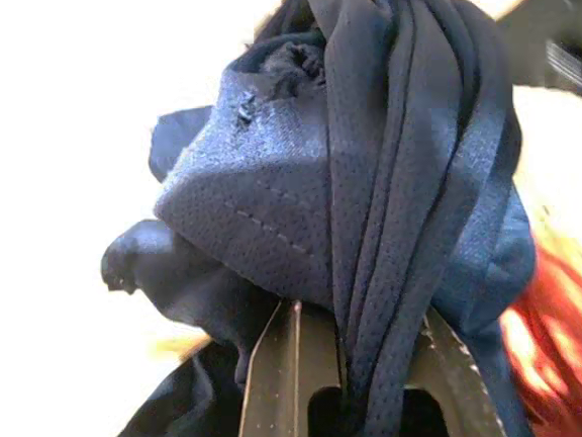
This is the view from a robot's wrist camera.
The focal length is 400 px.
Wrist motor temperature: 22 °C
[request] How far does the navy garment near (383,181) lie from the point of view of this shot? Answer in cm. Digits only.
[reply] 9
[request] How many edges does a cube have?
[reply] A cube has 12 edges.
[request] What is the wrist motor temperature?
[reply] The wrist motor temperature is 22 °C.
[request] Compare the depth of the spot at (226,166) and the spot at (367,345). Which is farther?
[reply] spot at (226,166)
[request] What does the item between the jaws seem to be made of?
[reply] Woven or knitted fabric
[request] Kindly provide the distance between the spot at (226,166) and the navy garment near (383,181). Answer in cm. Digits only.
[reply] 4
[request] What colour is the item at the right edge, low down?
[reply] Red-orange
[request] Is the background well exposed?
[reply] No, much of it is overexposed and washed out to white.
